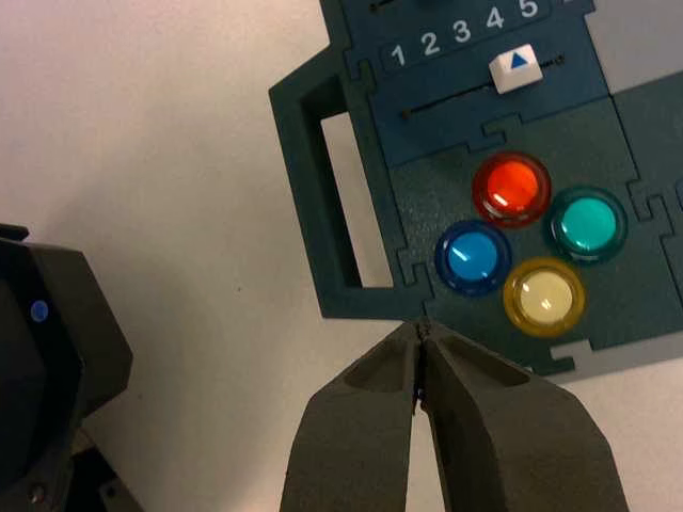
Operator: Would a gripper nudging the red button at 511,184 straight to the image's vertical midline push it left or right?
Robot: Left.
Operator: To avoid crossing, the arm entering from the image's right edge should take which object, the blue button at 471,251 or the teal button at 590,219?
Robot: The teal button.
